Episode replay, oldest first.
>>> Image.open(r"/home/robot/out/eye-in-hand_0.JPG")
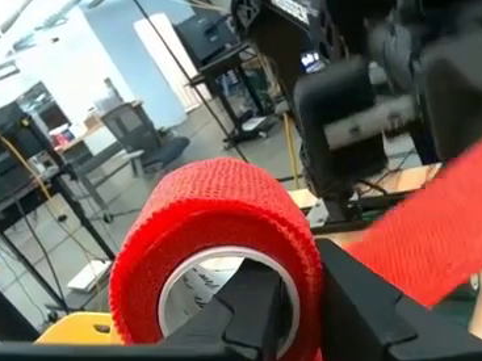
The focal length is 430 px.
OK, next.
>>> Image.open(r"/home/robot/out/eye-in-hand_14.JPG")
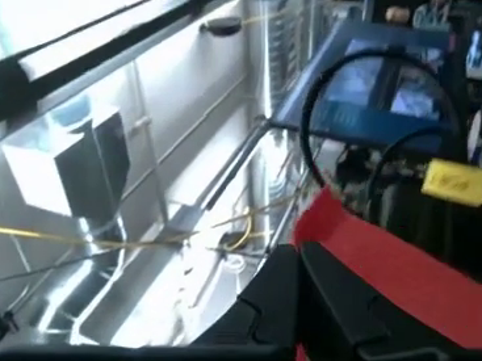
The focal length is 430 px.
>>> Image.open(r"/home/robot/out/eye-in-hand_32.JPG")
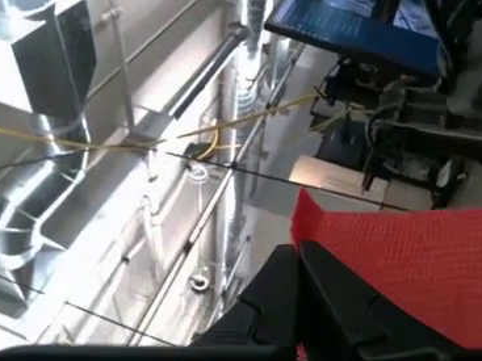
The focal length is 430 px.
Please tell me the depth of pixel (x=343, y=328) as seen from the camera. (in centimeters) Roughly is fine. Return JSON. {"value_cm": 6}
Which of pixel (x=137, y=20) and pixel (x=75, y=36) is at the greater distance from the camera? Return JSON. {"value": "pixel (x=137, y=20)"}
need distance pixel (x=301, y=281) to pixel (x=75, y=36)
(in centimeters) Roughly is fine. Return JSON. {"value_cm": 225}
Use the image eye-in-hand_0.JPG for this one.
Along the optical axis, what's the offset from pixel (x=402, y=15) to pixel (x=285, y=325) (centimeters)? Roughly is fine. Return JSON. {"value_cm": -13}
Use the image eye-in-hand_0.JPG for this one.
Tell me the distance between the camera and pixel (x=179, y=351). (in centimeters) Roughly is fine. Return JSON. {"value_cm": 4}
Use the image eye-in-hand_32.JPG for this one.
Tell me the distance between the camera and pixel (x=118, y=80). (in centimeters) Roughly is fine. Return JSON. {"value_cm": 322}
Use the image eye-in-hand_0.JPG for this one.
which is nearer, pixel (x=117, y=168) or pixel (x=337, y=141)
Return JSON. {"value": "pixel (x=337, y=141)"}
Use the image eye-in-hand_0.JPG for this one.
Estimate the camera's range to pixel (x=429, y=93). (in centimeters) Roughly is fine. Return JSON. {"value_cm": 19}
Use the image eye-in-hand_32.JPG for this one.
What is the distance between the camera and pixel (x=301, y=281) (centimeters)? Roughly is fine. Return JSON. {"value_cm": 8}
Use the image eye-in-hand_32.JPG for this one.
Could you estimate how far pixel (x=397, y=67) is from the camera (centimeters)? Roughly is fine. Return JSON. {"value_cm": 84}
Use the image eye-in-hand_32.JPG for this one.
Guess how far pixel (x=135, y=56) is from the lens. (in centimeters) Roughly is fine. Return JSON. {"value_cm": 325}
